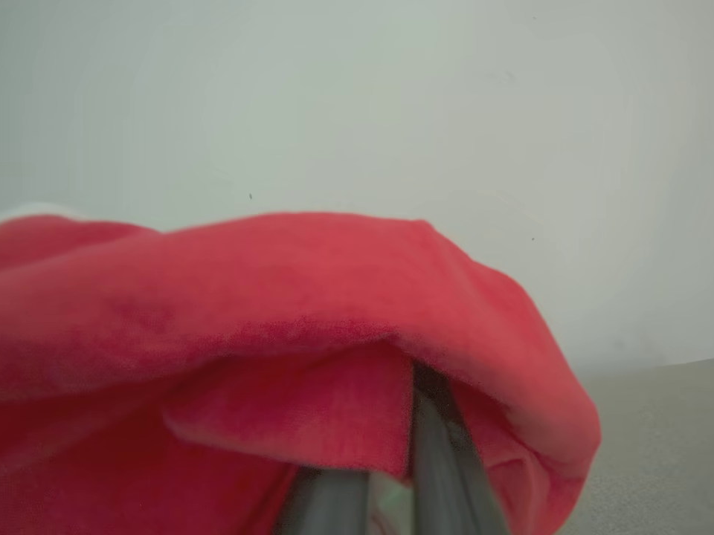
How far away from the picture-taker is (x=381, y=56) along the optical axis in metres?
0.589

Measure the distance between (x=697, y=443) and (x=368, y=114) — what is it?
617mm

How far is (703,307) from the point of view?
33.48 inches

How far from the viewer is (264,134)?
58.7 centimetres

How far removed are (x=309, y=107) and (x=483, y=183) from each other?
32.6cm

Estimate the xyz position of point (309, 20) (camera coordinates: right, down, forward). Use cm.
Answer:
(-6.9, -35.9, 56.2)

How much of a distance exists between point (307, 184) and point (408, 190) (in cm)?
17.2

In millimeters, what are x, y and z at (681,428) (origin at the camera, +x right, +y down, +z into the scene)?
(363, 179, 348)

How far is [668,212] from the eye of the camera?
747 millimetres

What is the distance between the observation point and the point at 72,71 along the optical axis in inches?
20.80

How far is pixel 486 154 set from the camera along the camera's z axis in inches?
25.67

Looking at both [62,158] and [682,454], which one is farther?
[62,158]

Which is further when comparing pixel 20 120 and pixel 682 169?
pixel 682 169

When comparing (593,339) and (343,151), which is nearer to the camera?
(343,151)

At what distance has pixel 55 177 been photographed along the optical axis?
550mm

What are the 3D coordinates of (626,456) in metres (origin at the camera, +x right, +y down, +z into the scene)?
(0.268, 0.189, 0.317)

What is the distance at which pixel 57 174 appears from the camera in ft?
1.805

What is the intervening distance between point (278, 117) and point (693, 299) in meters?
1.065

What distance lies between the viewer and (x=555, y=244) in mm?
716

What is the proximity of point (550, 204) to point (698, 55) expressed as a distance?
1.420 feet

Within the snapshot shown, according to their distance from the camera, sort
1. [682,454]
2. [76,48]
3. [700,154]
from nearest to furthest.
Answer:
[682,454] < [76,48] < [700,154]

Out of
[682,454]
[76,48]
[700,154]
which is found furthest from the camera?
[700,154]

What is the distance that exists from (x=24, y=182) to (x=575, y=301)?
0.984 m
